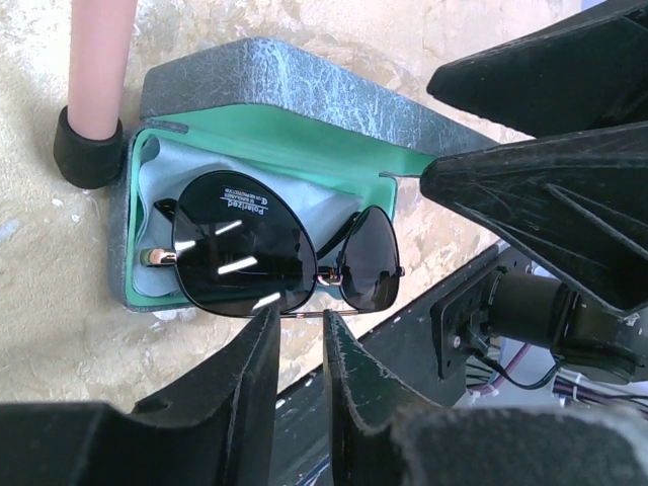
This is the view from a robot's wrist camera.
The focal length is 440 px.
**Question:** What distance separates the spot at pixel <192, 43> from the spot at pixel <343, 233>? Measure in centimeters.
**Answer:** 11.8

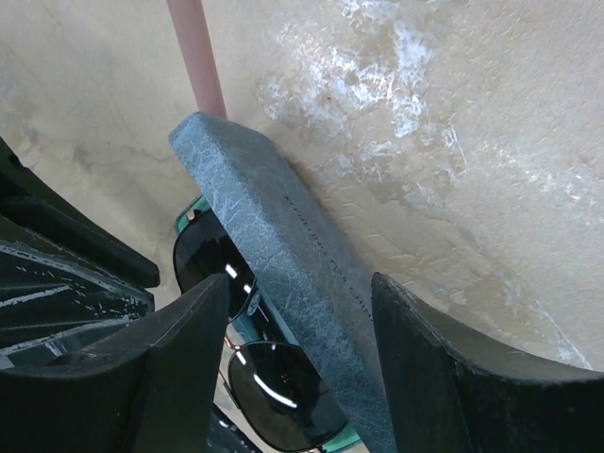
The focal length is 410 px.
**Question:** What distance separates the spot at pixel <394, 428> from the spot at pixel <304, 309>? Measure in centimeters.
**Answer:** 4.9

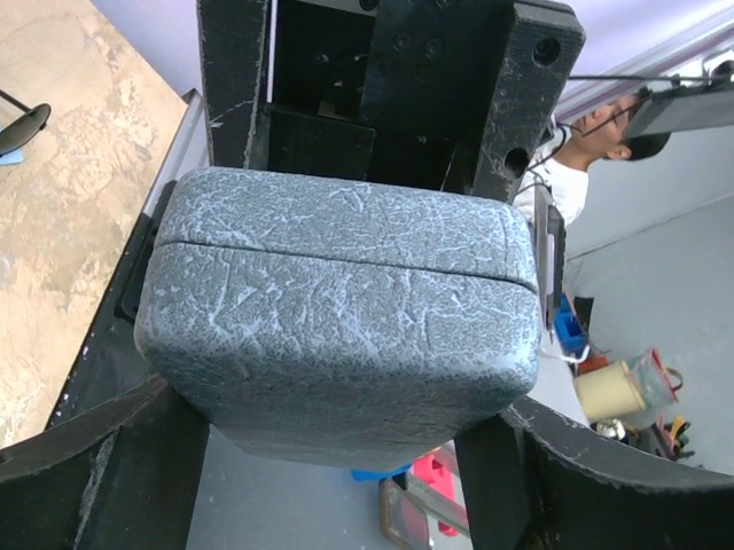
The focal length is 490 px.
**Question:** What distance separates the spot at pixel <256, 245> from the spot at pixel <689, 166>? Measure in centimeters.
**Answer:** 316.6

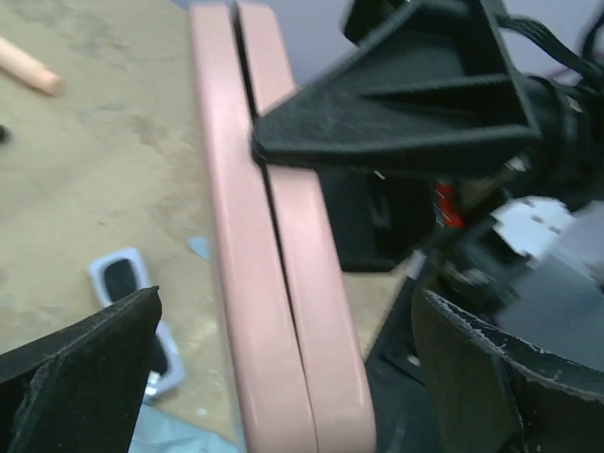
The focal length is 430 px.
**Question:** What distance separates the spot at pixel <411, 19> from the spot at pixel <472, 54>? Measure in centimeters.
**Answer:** 2.4

